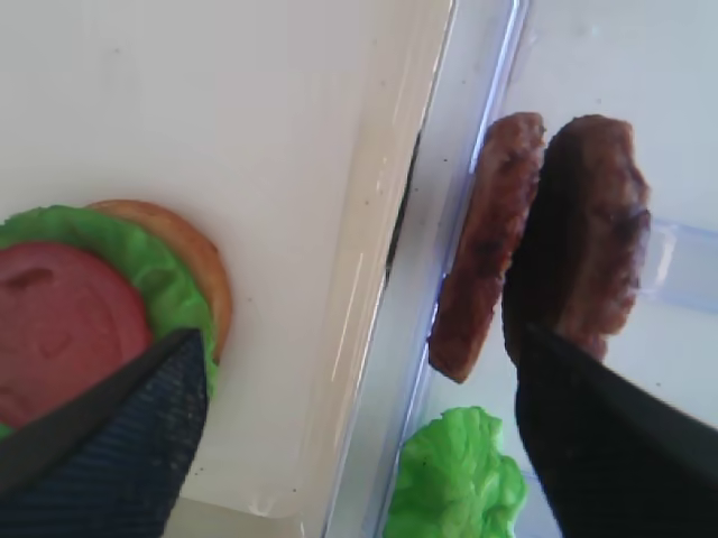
<question>Does the patties near column 482, row 242 lie beyond 35 cm of the camera?</question>
<answer>No</answer>
<question>Estimate the distance from the camera to pixel column 408, row 211. Use a full sentence.</question>
<answer>Pixel column 408, row 211 sits 23.4 cm from the camera.</answer>
<question>What's the depth of pixel column 18, row 397 in this frame? Use a full sentence.</question>
<answer>Pixel column 18, row 397 sits 22.8 cm from the camera.</answer>
<question>Tell me the distance from the camera to pixel column 486, row 187. Use a full sentence.</question>
<answer>From the lens, pixel column 486, row 187 is about 14.6 cm away.</answer>
<question>What's the depth to pixel column 198, row 201? Use a full sentence.</question>
<answer>In this image, the depth of pixel column 198, row 201 is roughly 23.6 cm.</answer>
<question>Estimate the camera's range to pixel column 35, row 108. Use a full sentence.</question>
<answer>Seen from the camera, pixel column 35, row 108 lies at a depth of 23.3 cm.</answer>
<question>Quick one: depth of pixel column 381, row 123? Use a full sentence.</question>
<answer>The camera depth at pixel column 381, row 123 is 22.5 cm.</answer>
